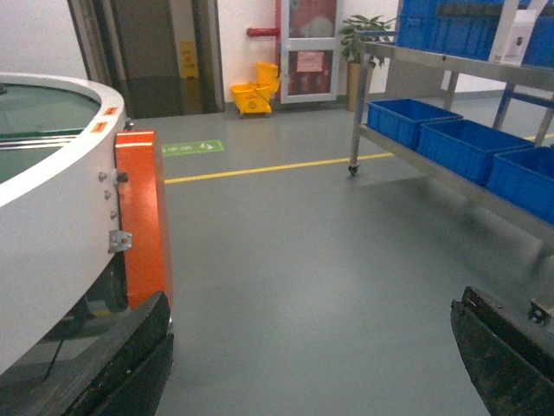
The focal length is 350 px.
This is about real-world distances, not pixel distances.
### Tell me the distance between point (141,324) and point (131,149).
80.2 centimetres.

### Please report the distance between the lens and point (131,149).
79.5 centimetres.

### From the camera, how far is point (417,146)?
193.7 centimetres.

